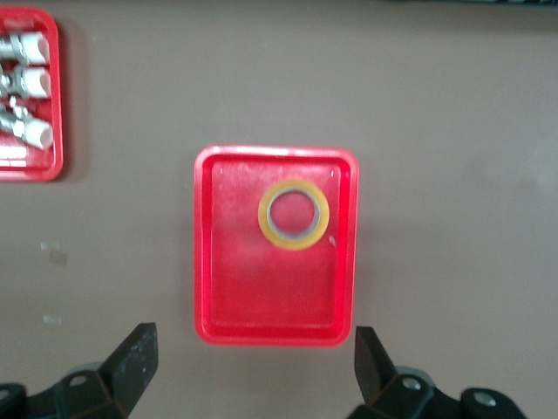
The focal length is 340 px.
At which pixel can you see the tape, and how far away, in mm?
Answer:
[295, 214], 577 mm
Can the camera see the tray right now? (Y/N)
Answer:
Y
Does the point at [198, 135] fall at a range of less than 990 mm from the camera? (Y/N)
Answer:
Y
